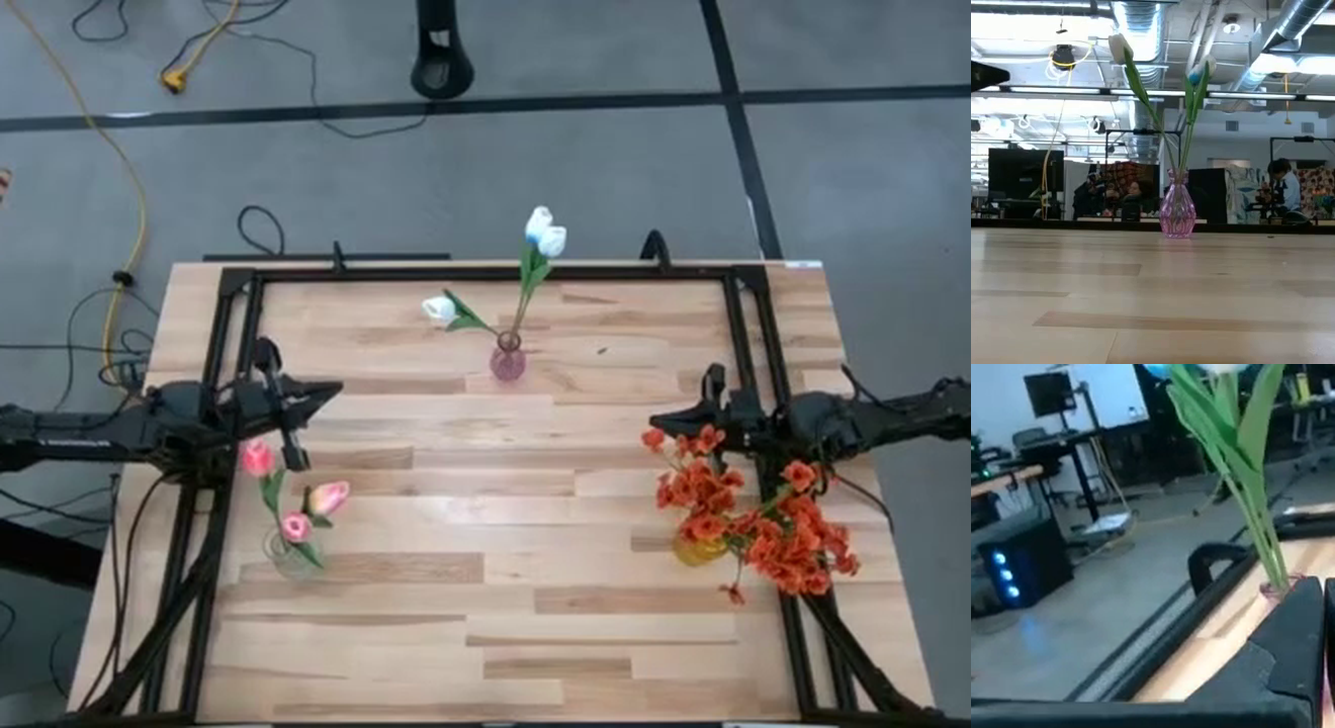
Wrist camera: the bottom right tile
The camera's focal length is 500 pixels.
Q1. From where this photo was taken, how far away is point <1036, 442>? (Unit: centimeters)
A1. About 440.8 cm

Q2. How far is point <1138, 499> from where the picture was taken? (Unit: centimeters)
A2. About 603.7 cm

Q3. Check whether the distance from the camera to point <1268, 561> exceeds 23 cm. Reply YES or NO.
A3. YES

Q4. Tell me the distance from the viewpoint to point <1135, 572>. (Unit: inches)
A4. About 145.1 in

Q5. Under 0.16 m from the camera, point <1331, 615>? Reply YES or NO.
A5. YES

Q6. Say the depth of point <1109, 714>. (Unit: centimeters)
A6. About 3.8 cm

